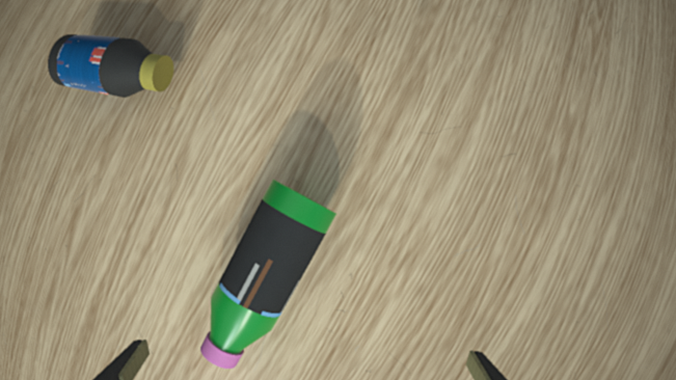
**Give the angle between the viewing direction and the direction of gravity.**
5 deg

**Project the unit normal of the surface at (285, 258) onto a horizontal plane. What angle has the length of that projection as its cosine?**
64 deg

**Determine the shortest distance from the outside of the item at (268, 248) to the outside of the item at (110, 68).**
12.1 centimetres

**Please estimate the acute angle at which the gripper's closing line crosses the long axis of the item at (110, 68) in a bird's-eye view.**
14 deg

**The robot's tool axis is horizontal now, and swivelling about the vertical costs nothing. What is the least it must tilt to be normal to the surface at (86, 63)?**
72 deg

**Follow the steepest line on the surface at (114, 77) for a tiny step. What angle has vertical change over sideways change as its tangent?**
46 deg

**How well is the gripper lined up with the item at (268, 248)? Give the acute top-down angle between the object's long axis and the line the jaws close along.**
63 deg

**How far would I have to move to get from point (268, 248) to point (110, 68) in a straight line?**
18.9 centimetres

